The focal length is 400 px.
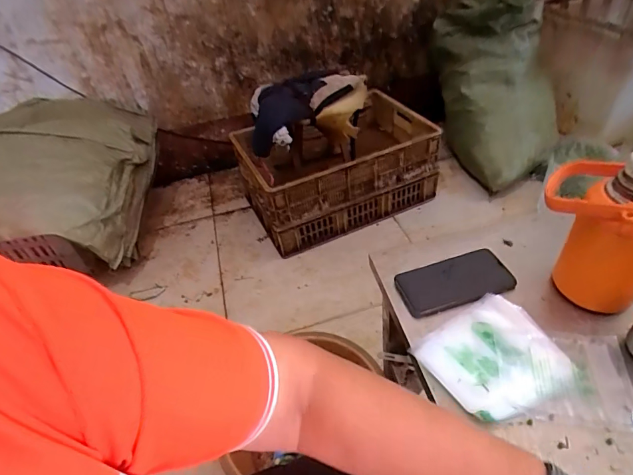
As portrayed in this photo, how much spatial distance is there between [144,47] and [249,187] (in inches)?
26.51

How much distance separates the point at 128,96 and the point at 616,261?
67.81 inches

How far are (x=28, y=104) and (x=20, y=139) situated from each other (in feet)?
1.032

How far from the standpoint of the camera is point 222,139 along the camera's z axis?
6.052ft

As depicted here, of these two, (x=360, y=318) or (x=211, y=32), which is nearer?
(x=360, y=318)

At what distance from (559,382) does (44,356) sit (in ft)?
1.580

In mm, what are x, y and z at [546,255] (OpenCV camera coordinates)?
(339, 26, 583)

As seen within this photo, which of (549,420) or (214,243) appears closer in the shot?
(549,420)

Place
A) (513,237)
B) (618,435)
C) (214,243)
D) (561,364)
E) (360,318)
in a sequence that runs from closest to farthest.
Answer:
(618,435) → (561,364) → (513,237) → (360,318) → (214,243)

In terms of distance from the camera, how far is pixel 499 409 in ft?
1.387

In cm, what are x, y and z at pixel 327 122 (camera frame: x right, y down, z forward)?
(3.2, -32.0, 111.7)

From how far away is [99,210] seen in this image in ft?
4.174

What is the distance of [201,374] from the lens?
0.266 m

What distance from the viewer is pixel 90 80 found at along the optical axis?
5.201 feet

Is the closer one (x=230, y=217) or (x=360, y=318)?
(x=360, y=318)

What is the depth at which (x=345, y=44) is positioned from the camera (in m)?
1.687

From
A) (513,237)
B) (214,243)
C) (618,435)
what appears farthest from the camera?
(214,243)

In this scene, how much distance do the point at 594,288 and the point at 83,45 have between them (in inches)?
69.58

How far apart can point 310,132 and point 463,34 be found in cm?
63.1

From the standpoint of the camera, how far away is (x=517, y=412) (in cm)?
42.1

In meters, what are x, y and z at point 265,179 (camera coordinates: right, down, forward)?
(-0.157, -0.181, 1.259)

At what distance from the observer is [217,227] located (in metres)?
1.593

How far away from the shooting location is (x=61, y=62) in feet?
5.156
